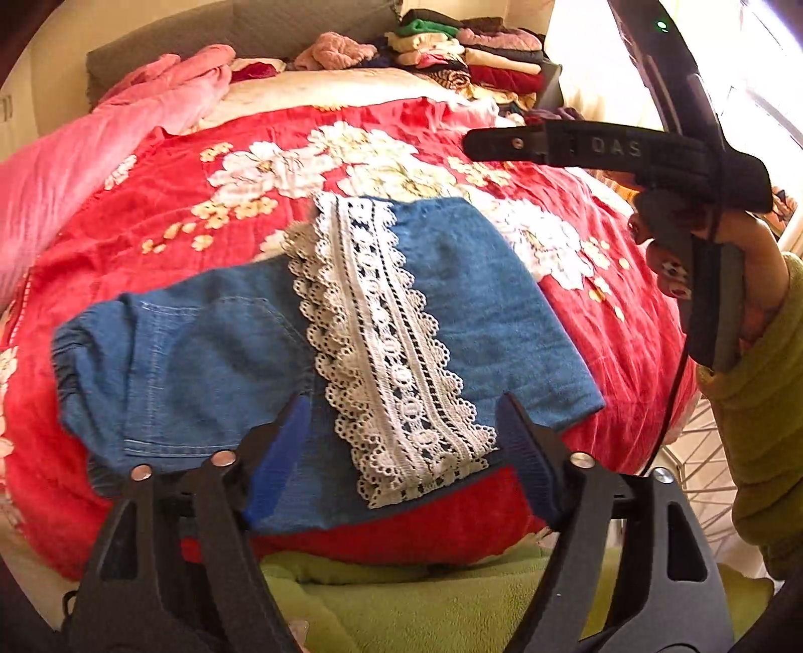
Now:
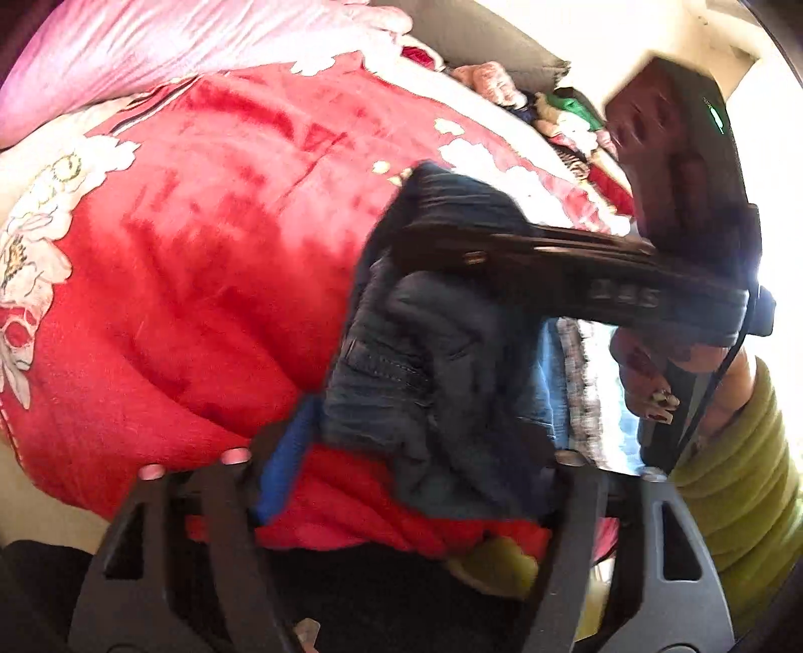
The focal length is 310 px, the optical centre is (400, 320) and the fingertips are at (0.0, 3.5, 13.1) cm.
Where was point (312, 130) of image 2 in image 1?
[101, 252]
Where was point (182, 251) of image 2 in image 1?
[43, 406]
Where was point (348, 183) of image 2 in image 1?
[119, 284]
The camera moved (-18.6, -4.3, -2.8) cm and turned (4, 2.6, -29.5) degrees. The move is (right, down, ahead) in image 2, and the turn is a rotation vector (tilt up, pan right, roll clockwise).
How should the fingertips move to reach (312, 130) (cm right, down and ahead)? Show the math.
Same point in image 1: (101, 252)
Lens distortion: too large to triangulate
Depth by eye ≈ 24.2 cm
Right of the camera ≈ -8.3 cm
Down from the camera ≈ -17.8 cm
From the fingertips = (right, down, depth) - fingertips = (-8.3, -17.8, 24.2) - (0.0, 3.5, 13.1) = (-8.3, -21.3, 11.1) cm
Between the fingers? no
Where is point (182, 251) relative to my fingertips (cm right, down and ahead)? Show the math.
Same point in image 1: (43, 406)
Lens distortion: too large to triangulate
Depth by eye ≈ 12.3 cm
Right of the camera ≈ -10.8 cm
Down from the camera ≈ -3.4 cm
From the fingertips = (right, down, depth) - fingertips = (-10.8, -3.4, 12.3) - (0.0, 3.5, 13.1) = (-10.8, -6.9, -0.8) cm
Between the fingers? no
